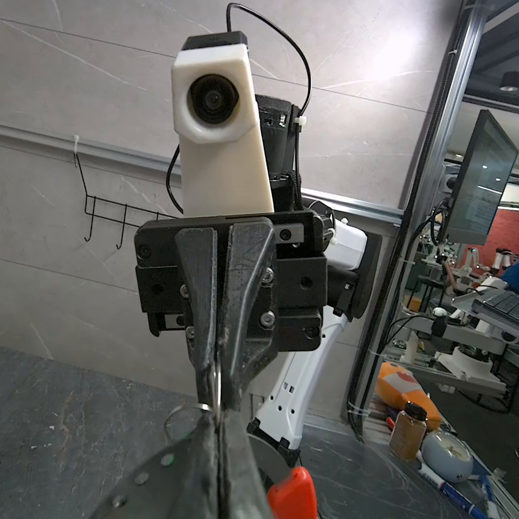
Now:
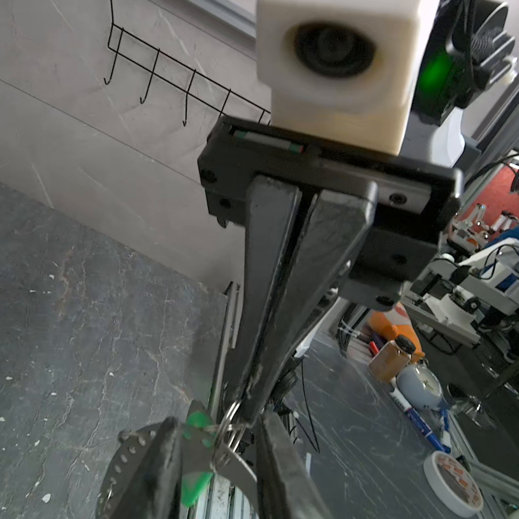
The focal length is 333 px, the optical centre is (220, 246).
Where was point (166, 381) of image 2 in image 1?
hidden
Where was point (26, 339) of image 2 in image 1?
[29, 499]
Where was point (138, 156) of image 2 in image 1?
[123, 292]
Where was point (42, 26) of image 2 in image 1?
[31, 211]
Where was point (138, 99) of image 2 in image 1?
[115, 246]
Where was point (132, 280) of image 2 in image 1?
[132, 411]
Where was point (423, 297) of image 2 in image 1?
[435, 357]
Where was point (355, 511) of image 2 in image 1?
out of view
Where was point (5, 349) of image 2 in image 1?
[8, 515]
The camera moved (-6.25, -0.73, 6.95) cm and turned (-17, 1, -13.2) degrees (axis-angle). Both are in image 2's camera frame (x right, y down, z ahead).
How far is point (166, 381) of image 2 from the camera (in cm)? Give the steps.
In image 1: hidden, so can't triangulate
Depth by eye ≈ 51.1 cm
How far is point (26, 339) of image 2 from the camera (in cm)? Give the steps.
In image 1: (29, 499)
Lens distortion: small, but non-square pixels can throw off triangulation
Depth by eye ≈ 46.3 cm
